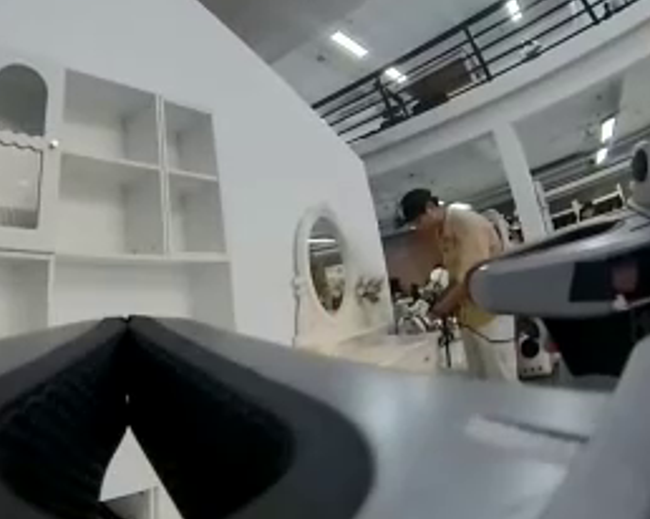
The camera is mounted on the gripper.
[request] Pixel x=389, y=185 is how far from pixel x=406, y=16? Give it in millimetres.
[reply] I'd say 2739 mm.
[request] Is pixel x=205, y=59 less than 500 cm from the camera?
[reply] Yes.
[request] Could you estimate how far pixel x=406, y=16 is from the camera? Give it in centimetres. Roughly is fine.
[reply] About 575 cm from the camera.
